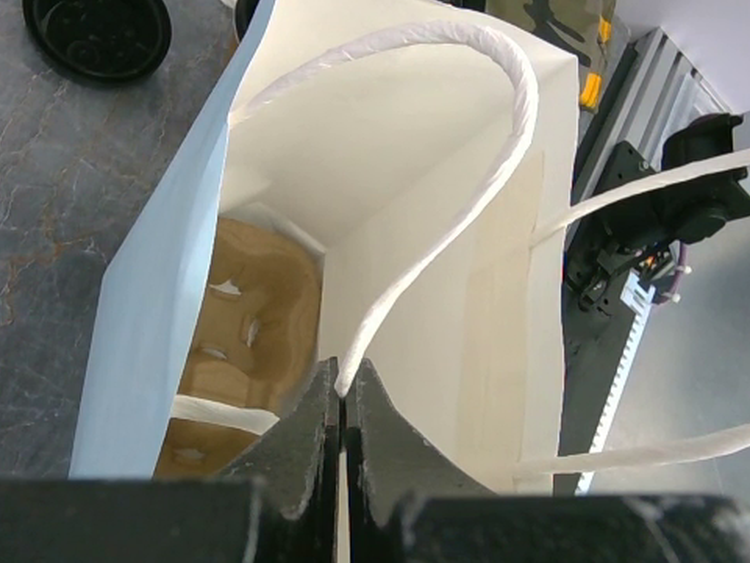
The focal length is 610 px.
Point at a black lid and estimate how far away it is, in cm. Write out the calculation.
Location: (97, 19)
Opposite edges: (25, 18), (169, 18)
Span in pixels = 169 - 25 = 144 px
True span ~ 8.9 cm
Distance from the camera = focal length * true span / span in pixels = 610 * 8.9 / 144 = 37.7 cm
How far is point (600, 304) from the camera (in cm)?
58.1
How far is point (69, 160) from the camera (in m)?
0.388
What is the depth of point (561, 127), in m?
0.218
